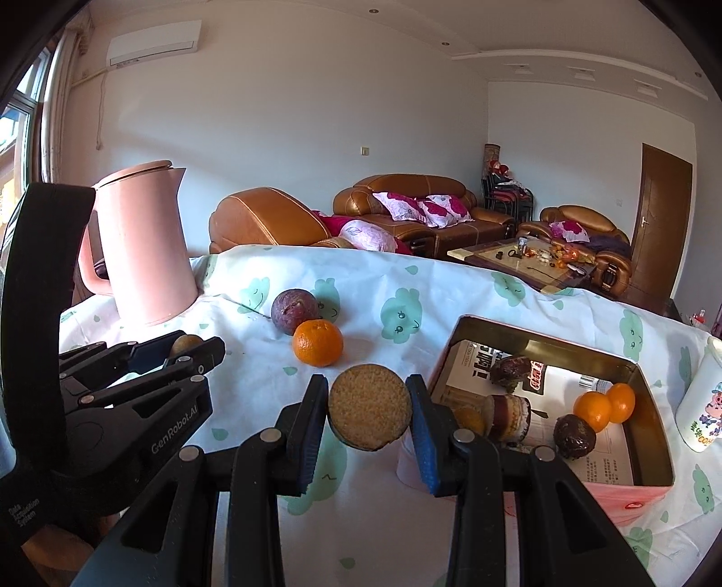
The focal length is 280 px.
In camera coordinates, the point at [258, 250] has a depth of 0.37 m.
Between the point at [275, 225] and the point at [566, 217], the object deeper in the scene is the point at [566, 217].
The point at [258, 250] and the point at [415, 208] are 2.22 m apart.
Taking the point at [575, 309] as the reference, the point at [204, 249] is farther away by 1.79 m.
